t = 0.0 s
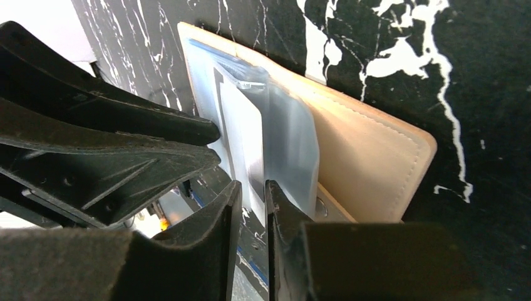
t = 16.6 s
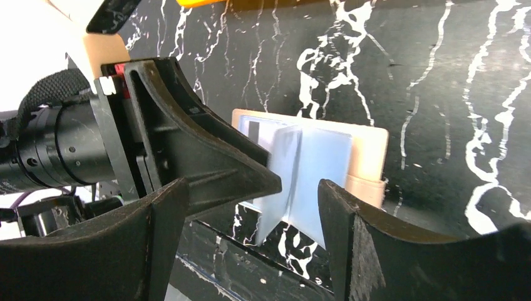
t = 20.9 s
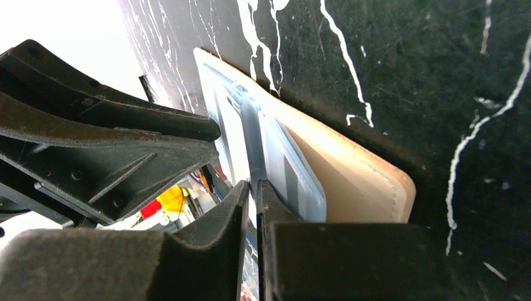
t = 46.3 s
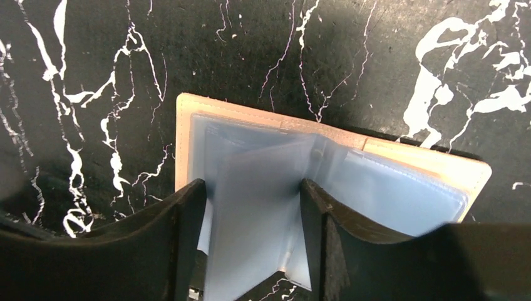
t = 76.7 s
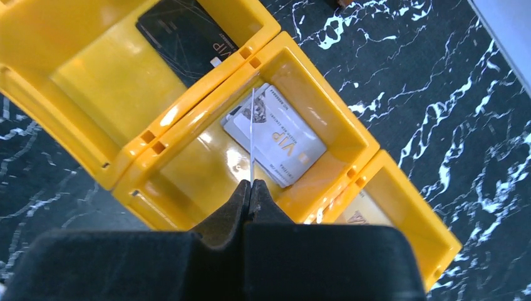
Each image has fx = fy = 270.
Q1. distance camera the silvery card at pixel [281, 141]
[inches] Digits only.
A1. 10.4

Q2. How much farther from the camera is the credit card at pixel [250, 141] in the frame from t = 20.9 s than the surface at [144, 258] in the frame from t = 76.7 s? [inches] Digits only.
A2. 4.3

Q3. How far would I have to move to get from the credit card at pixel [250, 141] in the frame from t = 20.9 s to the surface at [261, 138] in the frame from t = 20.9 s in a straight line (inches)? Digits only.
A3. 0.3

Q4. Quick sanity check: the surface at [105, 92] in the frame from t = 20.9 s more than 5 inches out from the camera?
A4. Yes.

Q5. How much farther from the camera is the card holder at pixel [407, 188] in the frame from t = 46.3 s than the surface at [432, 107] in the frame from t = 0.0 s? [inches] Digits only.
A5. 2.2

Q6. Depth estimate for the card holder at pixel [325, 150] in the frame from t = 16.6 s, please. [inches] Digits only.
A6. 9.1

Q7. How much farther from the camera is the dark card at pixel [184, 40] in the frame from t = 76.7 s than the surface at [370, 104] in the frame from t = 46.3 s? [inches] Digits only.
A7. 4.7

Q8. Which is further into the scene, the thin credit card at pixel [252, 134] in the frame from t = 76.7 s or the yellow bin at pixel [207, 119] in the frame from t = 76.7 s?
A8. thin credit card

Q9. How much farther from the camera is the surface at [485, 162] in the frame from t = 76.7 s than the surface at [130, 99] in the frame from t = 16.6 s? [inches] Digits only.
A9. 7.3

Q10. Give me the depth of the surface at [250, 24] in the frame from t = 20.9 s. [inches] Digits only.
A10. 4.2

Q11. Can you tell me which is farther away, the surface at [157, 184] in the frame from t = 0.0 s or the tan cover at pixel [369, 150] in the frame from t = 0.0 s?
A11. surface at [157, 184] in the frame from t = 0.0 s

